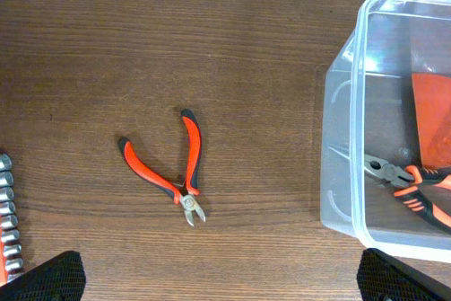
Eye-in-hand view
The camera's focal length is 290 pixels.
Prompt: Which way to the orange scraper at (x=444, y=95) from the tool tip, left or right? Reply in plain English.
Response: In the photo, the orange scraper at (x=444, y=95) is found to the right of the gripper.

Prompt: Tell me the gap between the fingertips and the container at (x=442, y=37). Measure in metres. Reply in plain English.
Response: From the end effector fingertips to the container at (x=442, y=37) it is 0.273 m.

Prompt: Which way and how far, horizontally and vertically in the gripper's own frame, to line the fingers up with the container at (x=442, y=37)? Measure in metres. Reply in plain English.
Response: In the end effector's frame, pointing the fingers straight at the container at (x=442, y=37) calls for a shift of 0.183 m right and 0.060 m up.

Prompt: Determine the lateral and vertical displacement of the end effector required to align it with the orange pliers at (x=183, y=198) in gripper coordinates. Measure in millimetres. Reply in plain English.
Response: To center the orange pliers at (x=183, y=198) on the tool axis, the gripper moves 37 mm left and 77 mm down.

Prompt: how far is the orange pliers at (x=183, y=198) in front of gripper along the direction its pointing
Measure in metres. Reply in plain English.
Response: Along the gripper's pointing direction, the orange pliers at (x=183, y=198) lies ahead of the fingertips by 0.158 m.

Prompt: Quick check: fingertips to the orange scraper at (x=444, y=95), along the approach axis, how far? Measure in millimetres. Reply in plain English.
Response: The gripper's remaining advance to be level with the orange scraper at (x=444, y=95) is 230 mm.

